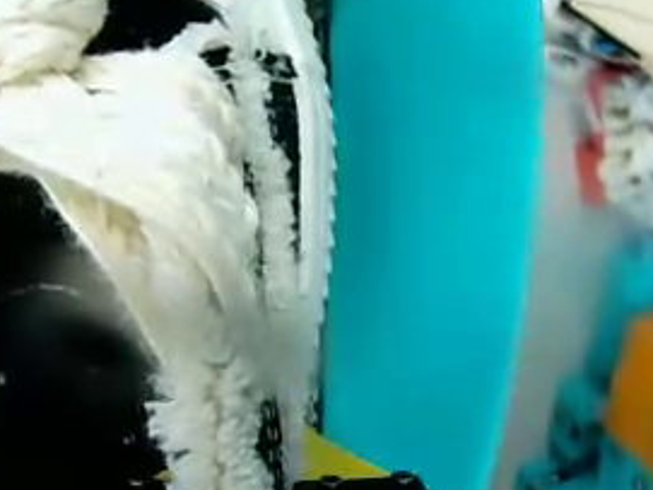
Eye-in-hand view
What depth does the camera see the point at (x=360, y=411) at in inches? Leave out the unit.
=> 8.4
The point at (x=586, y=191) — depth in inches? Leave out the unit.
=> 43.4
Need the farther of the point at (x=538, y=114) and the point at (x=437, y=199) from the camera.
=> point at (x=437, y=199)
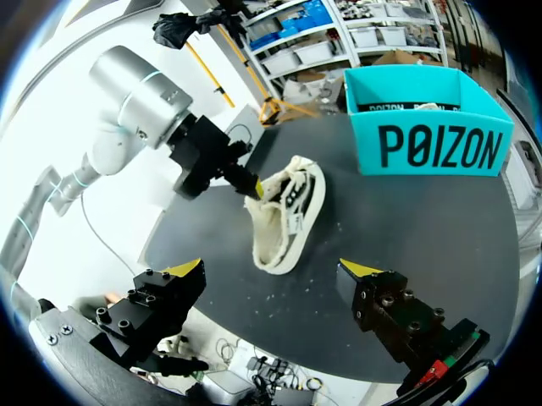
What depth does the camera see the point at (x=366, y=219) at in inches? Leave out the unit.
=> 11.8
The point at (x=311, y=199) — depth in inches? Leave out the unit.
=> 13.7
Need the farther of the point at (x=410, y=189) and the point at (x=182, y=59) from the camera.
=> point at (x=182, y=59)
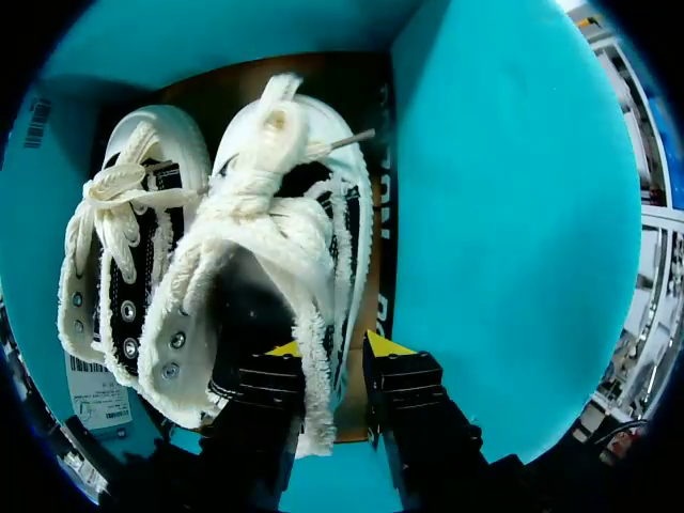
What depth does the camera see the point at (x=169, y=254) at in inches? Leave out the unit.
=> 4.1
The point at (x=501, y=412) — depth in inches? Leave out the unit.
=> 2.0
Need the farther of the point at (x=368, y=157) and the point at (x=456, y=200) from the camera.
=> point at (x=368, y=157)
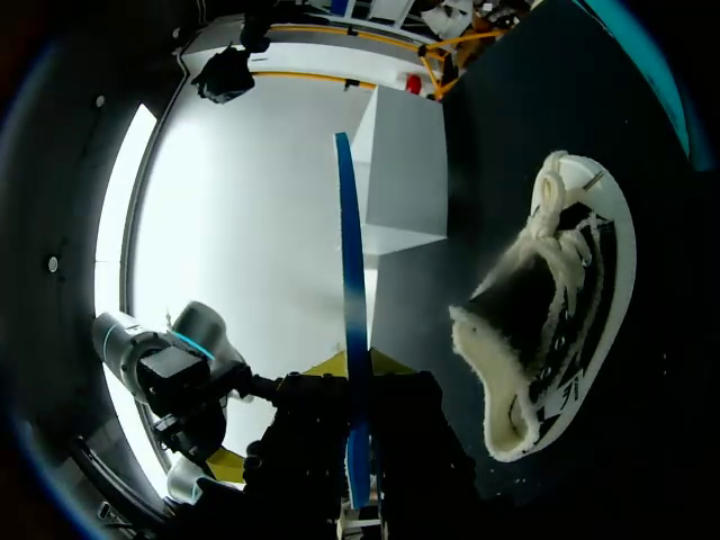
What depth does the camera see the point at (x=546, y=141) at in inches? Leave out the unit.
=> 6.6
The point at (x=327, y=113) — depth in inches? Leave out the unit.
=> 61.2
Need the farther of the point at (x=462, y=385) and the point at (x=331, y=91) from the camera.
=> point at (x=331, y=91)
